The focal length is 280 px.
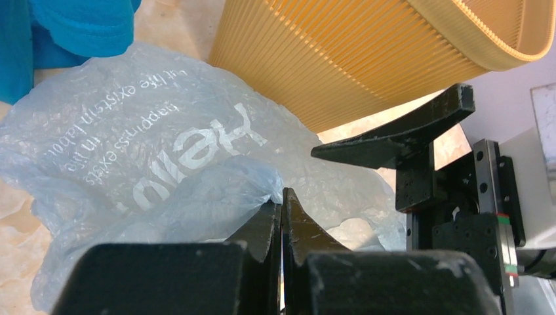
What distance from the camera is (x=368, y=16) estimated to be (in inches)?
7.44

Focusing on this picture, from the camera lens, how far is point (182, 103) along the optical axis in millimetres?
254

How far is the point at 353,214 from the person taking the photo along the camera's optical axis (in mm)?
242

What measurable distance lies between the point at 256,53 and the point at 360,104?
117 mm

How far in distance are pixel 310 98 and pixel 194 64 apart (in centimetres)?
12.2

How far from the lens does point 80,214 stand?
8.87 inches

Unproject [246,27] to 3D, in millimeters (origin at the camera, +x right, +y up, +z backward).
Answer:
(-34, 122, -265)

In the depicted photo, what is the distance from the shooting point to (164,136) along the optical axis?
242 millimetres

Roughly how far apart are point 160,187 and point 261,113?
0.11m

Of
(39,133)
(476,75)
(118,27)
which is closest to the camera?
(118,27)

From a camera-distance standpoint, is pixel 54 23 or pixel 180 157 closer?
pixel 54 23

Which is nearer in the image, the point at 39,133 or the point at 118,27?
the point at 118,27

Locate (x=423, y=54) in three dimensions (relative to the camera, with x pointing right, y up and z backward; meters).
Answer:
(0.099, 0.072, -0.197)

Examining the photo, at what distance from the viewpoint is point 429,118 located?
0.600 feet

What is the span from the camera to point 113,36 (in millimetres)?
146

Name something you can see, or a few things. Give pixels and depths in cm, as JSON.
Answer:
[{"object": "trash bag", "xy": [164, 131], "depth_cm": 24.3}]

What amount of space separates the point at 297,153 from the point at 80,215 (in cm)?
18.6

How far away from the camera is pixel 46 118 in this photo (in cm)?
24.1
